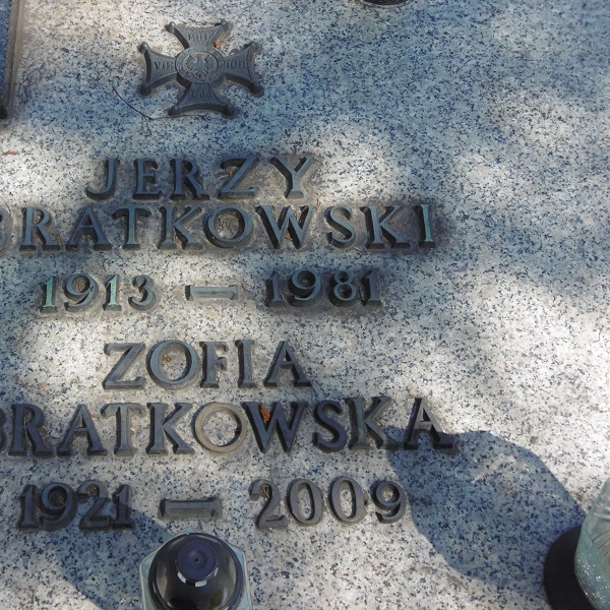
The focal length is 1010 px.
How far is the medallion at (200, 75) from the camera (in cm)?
110.2
